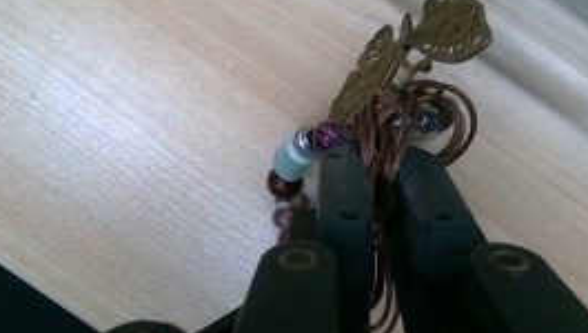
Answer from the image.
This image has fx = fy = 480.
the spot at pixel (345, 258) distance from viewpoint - 8 cm.
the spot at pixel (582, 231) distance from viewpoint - 14 cm.
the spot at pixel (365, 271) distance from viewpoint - 8 cm.
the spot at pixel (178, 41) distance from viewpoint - 15 cm.
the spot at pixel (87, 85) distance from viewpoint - 16 cm.
